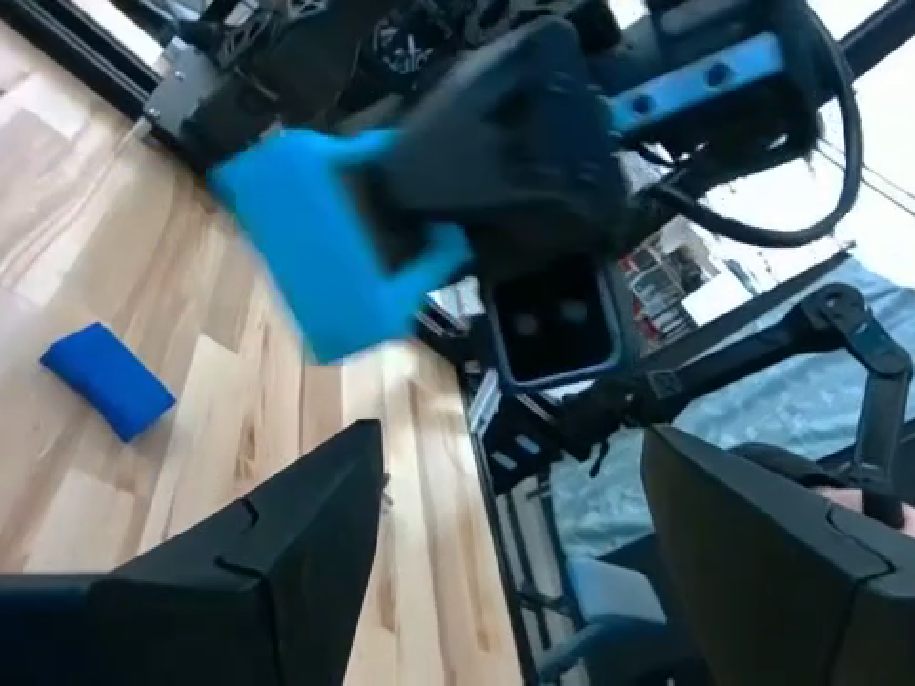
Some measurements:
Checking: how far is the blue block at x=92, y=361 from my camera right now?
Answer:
320 millimeters
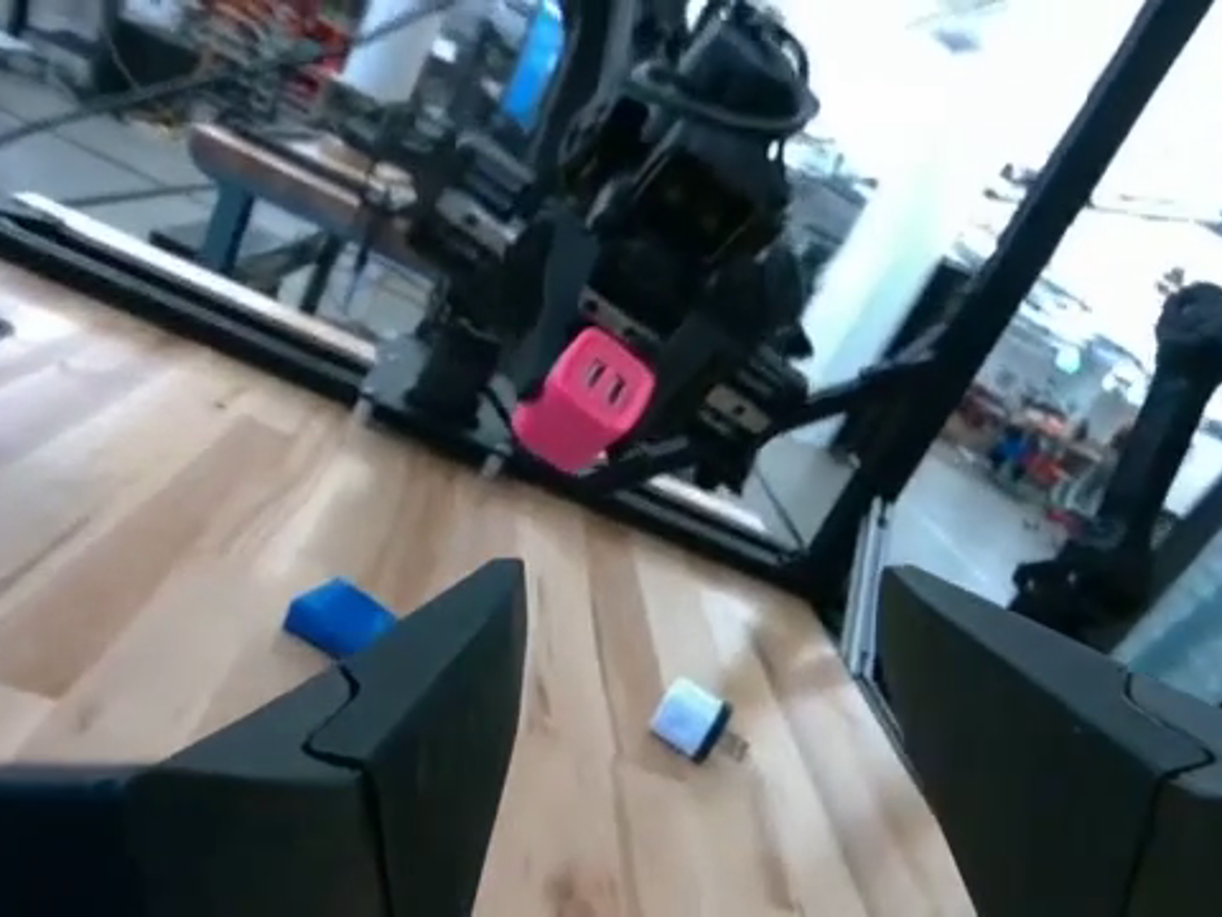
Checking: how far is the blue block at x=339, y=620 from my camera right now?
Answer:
370 millimeters
